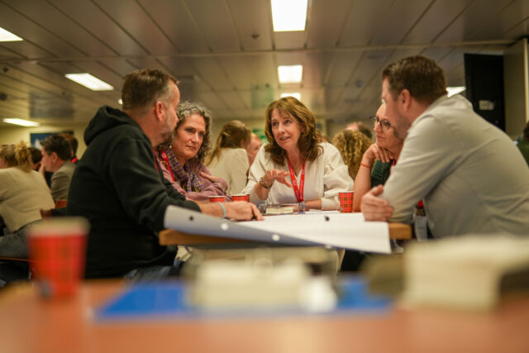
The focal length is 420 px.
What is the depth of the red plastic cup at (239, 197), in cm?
225.0
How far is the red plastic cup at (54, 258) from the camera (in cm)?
74.1
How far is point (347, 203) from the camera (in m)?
2.330
